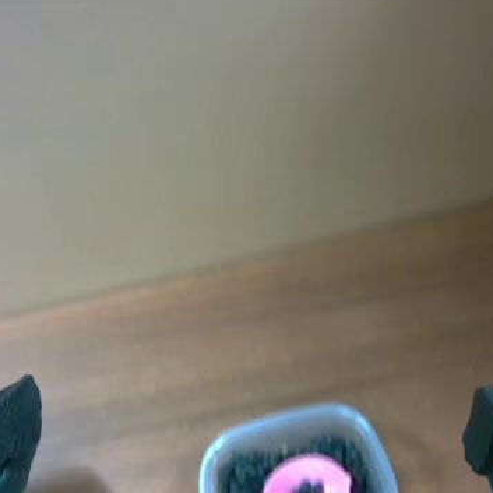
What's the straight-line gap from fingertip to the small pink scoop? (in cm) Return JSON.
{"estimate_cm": 36.2}
